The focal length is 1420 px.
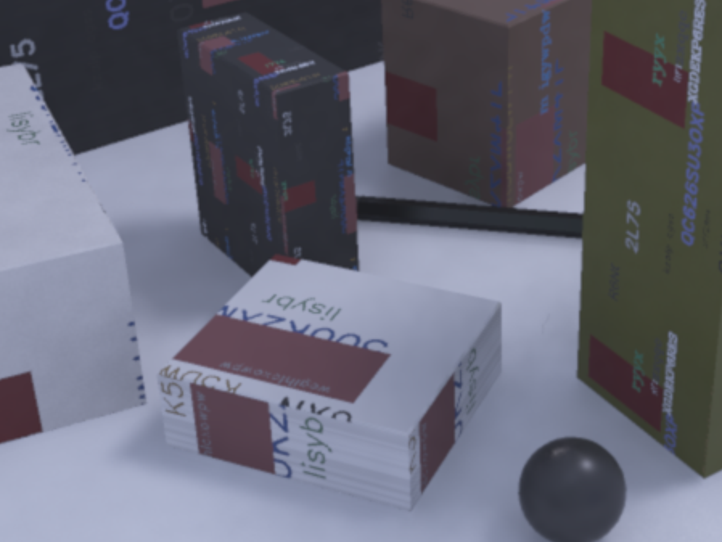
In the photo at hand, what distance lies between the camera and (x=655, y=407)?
436 mm

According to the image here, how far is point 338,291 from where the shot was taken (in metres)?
0.47

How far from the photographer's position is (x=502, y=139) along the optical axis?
1.825 feet

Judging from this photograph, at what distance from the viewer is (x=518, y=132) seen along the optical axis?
0.56 metres

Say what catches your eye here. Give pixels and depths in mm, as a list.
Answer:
- pencil (470,216): 555 mm
- box (335,378): 429 mm
- ball (571,491): 386 mm

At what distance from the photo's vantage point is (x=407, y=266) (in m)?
0.54

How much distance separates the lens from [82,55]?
613mm

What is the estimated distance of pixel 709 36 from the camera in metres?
0.36

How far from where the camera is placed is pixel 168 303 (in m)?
0.53

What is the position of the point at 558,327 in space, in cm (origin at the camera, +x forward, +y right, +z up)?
(49.9, 7.0, -2.0)

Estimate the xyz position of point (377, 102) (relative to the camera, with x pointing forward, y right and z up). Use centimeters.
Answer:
(66.8, 0.8, 8.0)

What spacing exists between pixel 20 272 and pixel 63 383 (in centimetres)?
4.4
